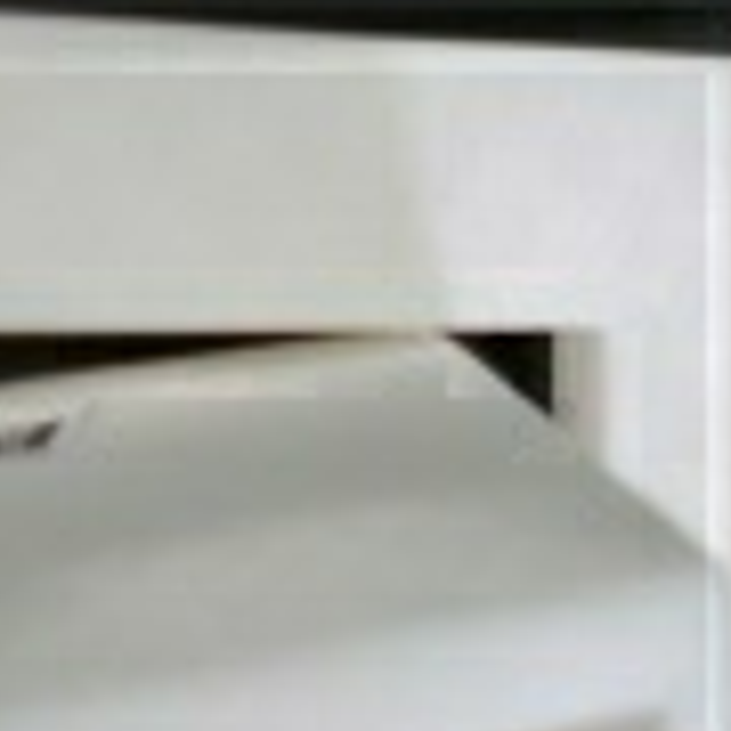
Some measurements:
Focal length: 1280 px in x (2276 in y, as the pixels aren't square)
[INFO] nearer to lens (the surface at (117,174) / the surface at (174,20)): The surface at (117,174).
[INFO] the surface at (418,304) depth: 0.160 metres.
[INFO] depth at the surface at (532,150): 0.160 metres.
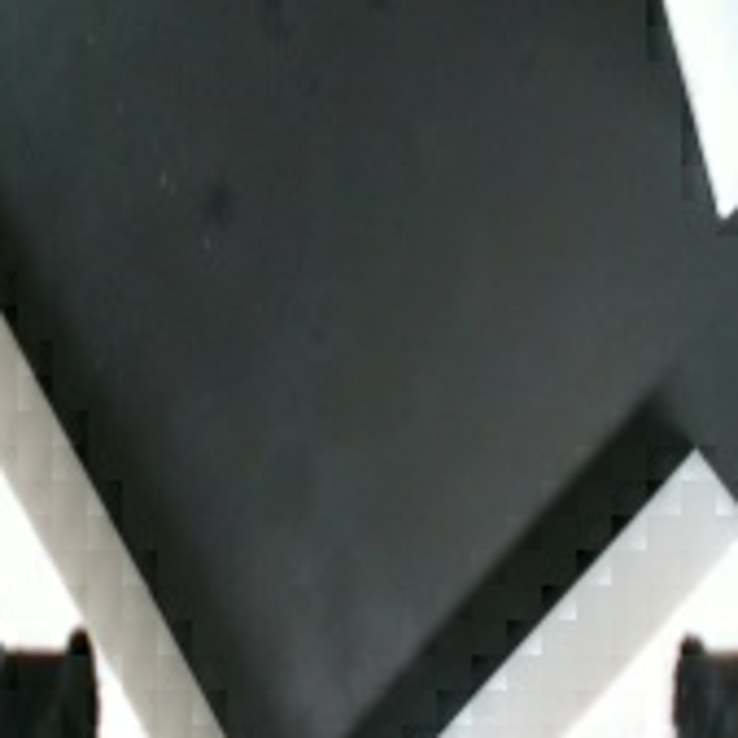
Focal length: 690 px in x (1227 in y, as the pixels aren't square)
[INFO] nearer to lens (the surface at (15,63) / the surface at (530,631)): The surface at (15,63).
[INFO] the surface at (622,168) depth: 0.202 metres.
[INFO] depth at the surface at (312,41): 0.188 metres.
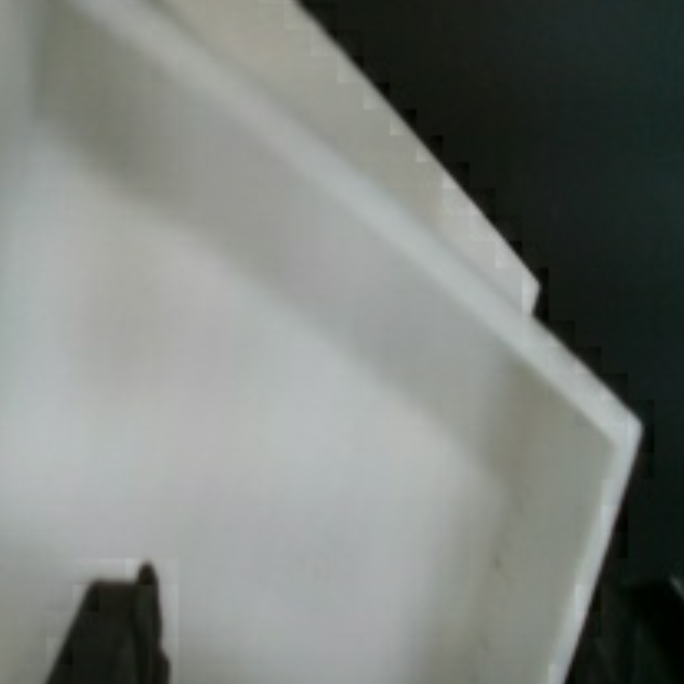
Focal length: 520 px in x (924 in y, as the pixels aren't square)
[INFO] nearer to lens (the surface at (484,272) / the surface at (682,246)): The surface at (484,272).
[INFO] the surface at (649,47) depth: 0.230 metres.
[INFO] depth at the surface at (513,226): 0.228 metres.
